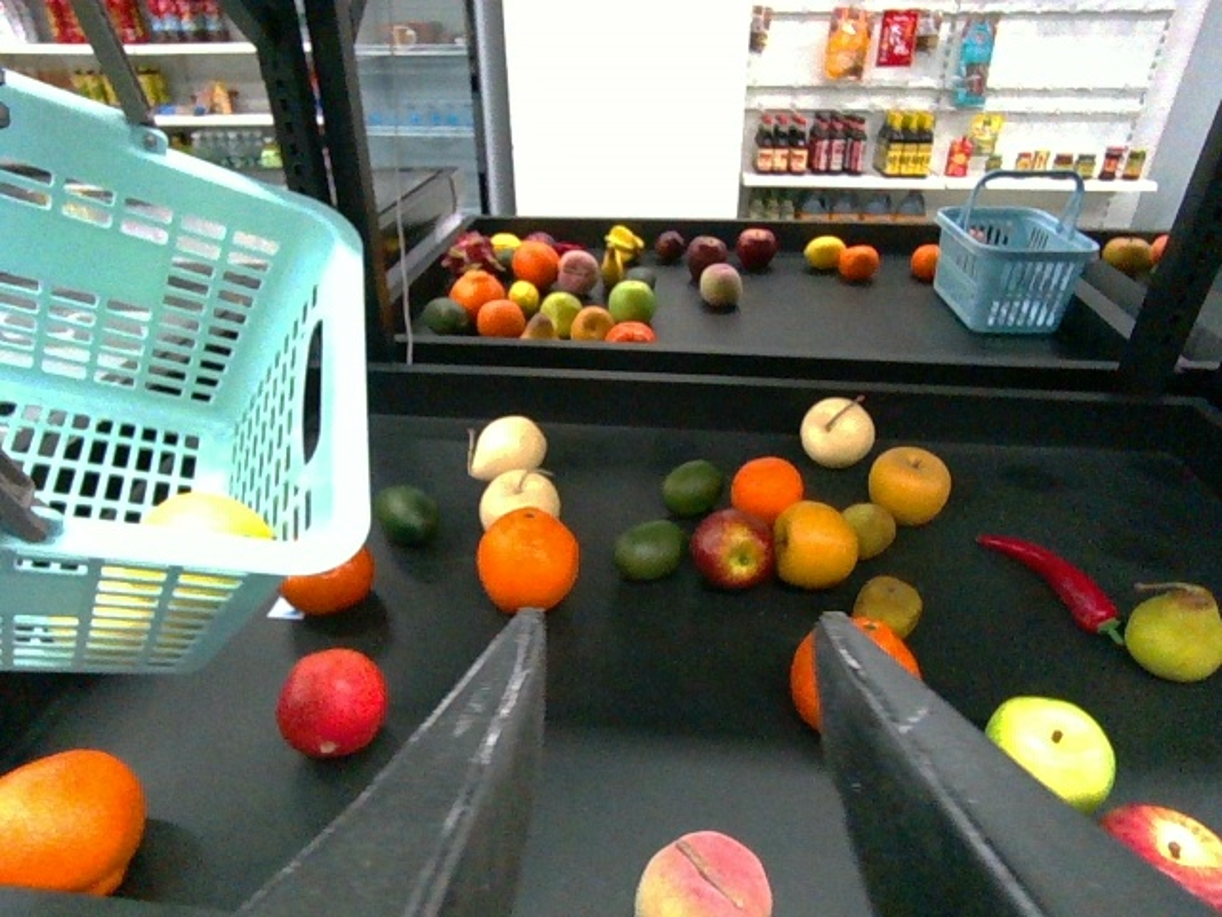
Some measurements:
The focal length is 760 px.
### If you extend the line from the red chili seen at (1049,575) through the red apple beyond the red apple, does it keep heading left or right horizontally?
left

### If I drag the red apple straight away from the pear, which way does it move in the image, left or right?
left

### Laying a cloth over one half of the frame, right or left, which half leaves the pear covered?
right

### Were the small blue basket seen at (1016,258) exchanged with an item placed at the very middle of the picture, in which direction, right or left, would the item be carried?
right

